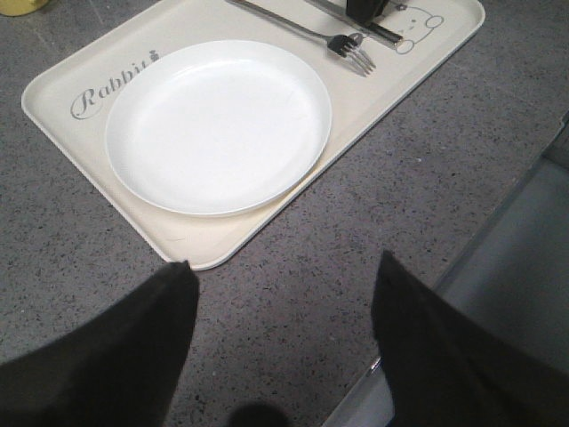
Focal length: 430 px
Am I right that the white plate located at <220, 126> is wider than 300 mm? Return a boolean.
False
